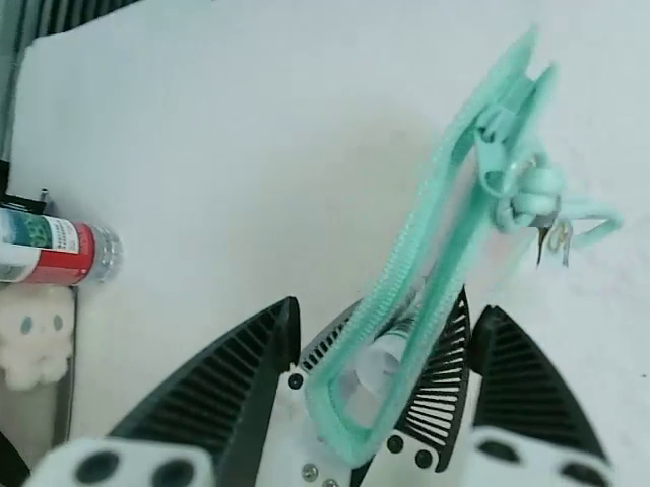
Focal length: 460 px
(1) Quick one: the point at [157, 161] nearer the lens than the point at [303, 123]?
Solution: No
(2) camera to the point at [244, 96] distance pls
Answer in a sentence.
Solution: The depth of the point at [244, 96] is 43.2 cm.
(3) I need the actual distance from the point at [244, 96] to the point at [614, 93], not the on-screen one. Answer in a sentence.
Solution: The 3D distance between the point at [244, 96] and the point at [614, 93] comes to 30.1 cm.
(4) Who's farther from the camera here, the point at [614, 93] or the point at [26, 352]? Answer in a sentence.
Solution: From the camera's viewpoint, the farther of the point at [614, 93] and the point at [26, 352] is the point at [26, 352].
